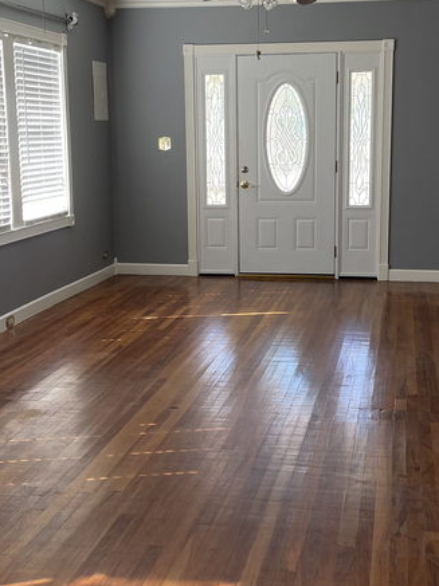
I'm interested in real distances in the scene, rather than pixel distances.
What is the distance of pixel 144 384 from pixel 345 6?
4.56 metres

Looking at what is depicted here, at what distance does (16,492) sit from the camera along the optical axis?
11.3 feet

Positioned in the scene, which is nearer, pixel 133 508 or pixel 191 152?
pixel 133 508

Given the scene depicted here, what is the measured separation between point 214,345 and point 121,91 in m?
3.58

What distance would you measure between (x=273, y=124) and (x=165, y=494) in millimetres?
5298

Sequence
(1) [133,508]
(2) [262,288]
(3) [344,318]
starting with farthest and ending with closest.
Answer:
(2) [262,288] → (3) [344,318] → (1) [133,508]

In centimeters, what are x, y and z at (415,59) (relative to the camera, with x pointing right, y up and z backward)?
(181, 215, -762)

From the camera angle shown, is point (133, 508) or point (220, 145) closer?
point (133, 508)

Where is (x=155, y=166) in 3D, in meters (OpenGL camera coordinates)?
(-0.64, 1.27, -8.35)

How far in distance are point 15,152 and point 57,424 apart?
273 centimetres

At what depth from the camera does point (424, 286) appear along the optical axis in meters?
7.75

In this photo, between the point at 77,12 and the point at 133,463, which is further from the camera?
the point at 77,12

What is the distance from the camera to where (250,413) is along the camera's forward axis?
435 cm

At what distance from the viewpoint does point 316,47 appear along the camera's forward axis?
25.6ft

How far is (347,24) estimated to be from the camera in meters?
7.72

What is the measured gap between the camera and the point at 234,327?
20.4ft

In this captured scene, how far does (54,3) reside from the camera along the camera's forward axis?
6.91 metres

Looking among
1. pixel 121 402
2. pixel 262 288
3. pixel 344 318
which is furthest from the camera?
pixel 262 288

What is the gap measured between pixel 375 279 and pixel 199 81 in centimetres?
259

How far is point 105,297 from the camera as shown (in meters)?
7.49

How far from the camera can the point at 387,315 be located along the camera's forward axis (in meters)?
6.55

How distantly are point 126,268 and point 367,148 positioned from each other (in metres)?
2.72

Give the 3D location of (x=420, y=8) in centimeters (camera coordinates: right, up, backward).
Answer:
(184, 260, -755)
